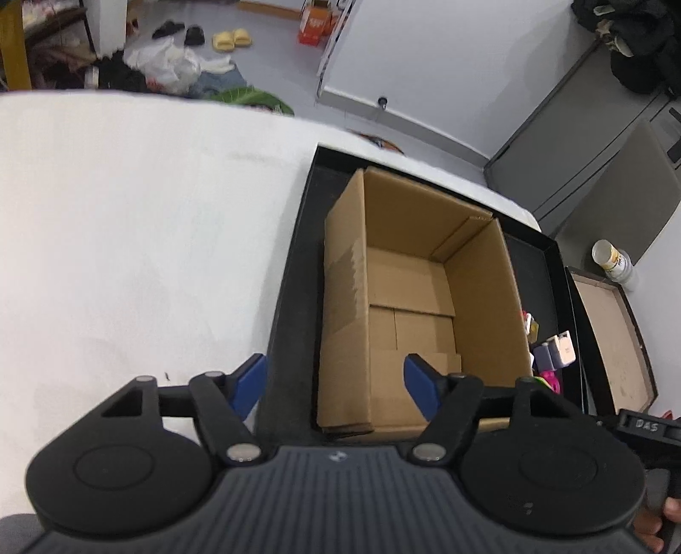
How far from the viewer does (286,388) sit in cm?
25.6

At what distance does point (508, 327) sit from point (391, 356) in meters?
0.112

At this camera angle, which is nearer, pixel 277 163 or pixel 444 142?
pixel 277 163

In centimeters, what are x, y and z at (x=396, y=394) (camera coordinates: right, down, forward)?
(5.5, 9.8, 26.7)

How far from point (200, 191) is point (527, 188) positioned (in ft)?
4.444

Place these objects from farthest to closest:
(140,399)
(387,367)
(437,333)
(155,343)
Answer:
(437,333)
(387,367)
(155,343)
(140,399)

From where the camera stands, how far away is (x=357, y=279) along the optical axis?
21.4 centimetres

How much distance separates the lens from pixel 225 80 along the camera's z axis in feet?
3.669

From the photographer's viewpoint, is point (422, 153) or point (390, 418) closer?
point (390, 418)

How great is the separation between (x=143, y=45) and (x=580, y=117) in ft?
6.998

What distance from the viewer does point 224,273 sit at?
0.284 metres

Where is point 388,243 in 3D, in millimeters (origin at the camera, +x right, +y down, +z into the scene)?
(57, -44, 332)

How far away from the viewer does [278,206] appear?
0.338 m

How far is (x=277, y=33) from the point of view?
1.522 metres

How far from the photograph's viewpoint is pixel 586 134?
2.752 ft

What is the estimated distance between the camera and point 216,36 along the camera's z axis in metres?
1.228

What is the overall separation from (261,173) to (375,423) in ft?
0.968

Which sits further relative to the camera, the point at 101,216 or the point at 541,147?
the point at 541,147

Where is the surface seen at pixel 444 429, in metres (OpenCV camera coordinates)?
(0.026, 0.035, 0.067)

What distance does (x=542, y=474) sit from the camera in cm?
4.4

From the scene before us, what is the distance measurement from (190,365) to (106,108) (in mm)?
399

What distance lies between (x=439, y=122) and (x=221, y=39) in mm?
1210

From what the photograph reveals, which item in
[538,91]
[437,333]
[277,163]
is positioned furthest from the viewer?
[538,91]
